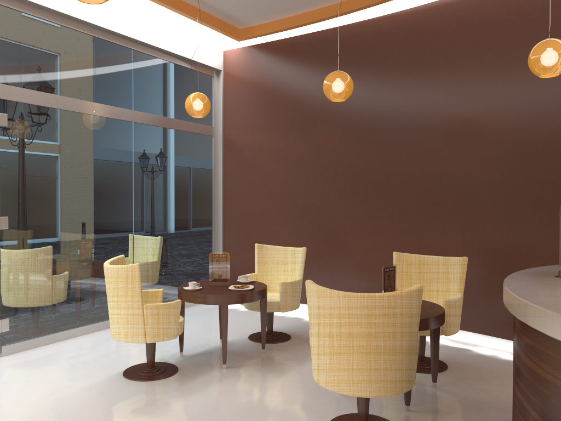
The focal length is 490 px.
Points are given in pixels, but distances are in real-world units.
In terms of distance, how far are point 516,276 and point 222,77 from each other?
5.67m

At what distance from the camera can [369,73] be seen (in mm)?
6084

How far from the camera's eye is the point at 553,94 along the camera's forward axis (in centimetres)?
463

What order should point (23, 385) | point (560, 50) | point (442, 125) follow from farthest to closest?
point (442, 125) → point (23, 385) → point (560, 50)

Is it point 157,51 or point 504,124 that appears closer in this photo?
point 504,124

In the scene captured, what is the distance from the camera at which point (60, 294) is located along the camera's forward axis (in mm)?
5245

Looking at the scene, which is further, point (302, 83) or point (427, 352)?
point (302, 83)

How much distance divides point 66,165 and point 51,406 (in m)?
2.65

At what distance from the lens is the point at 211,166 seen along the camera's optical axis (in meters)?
7.33

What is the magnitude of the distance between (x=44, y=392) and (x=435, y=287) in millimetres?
3578

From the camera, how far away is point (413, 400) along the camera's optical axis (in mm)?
3710

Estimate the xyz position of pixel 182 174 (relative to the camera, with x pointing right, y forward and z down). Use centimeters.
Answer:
(-138, 681, -51)

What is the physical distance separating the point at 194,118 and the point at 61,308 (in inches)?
125

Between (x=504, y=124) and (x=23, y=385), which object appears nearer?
(x=23, y=385)

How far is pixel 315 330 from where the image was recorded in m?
3.06

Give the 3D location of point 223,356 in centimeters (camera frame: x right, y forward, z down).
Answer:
(-52, 440, 132)

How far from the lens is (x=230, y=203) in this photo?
7.37m

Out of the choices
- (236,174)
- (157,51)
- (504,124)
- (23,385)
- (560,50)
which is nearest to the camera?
(560,50)

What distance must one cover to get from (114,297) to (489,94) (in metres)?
4.21

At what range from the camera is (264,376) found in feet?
13.8

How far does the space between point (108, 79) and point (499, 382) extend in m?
5.16

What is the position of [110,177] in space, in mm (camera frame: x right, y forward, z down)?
(-2019, 5786, -395)

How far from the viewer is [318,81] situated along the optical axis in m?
6.53
